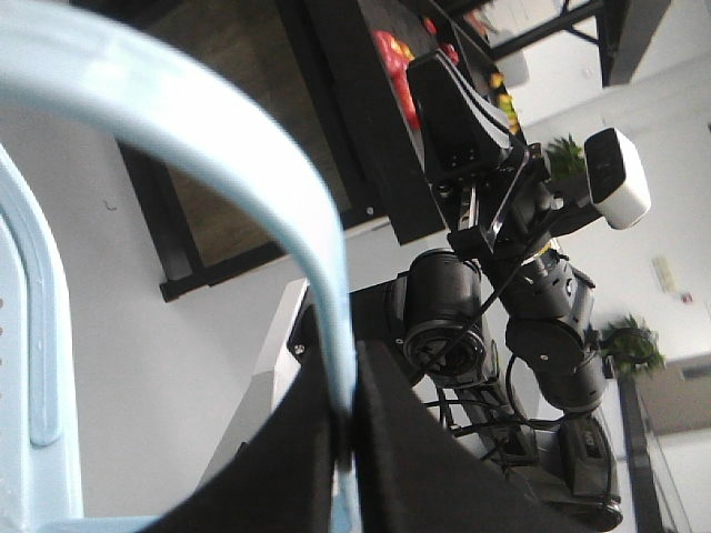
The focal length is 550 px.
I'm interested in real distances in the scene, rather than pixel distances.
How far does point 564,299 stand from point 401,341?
14.0 cm

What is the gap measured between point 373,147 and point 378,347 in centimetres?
102.3

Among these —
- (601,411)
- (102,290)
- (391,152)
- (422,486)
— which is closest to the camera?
(422,486)

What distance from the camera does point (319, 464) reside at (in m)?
0.073

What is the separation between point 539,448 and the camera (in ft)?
1.637

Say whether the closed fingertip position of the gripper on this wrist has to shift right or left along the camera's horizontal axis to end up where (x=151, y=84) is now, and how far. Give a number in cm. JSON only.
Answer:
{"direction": "left", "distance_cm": 2.7}

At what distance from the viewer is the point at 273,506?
0.062m

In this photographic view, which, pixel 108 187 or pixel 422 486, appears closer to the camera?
pixel 422 486

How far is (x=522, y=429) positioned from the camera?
47.8 cm

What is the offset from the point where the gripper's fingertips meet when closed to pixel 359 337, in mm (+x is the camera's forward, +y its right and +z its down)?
(380, 14, 54)

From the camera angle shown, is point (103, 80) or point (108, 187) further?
point (108, 187)

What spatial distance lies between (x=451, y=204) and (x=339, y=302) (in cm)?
27.8

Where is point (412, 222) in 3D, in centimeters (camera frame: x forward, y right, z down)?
(111.8, 14.0, -4.6)

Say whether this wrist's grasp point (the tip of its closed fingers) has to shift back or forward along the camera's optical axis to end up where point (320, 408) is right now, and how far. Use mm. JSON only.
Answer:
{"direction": "back", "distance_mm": 33}

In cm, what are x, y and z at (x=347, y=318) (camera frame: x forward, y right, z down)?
(9.6, 0.1, 1.3)

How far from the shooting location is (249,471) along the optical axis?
0.070m

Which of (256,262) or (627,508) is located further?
(256,262)

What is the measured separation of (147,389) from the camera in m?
1.363

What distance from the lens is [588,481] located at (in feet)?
1.530

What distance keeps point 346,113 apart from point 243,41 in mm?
451

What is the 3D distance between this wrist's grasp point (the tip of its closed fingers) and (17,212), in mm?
202

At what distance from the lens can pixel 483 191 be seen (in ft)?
1.144

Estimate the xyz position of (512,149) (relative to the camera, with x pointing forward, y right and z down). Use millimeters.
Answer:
(353, 108, -62)

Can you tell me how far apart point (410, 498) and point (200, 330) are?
5.234ft

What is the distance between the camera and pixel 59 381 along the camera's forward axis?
238 millimetres

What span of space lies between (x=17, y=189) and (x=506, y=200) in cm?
26.7

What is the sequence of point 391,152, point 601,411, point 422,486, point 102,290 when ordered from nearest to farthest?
point 422,486 → point 601,411 → point 391,152 → point 102,290
